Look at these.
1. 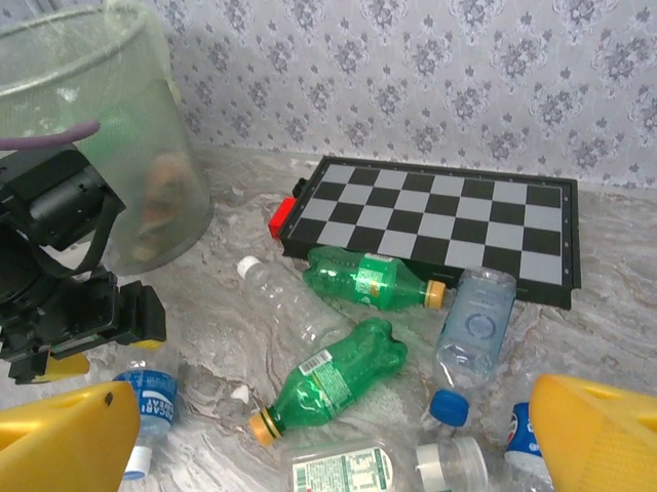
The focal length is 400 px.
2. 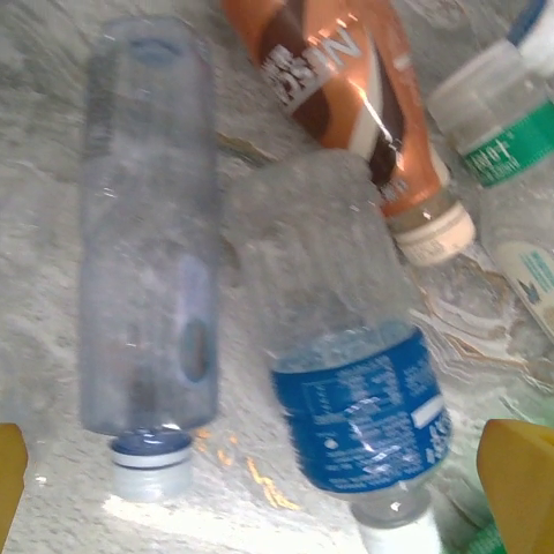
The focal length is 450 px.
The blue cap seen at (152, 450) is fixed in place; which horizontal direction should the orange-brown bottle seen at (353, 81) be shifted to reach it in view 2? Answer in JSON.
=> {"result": "left"}
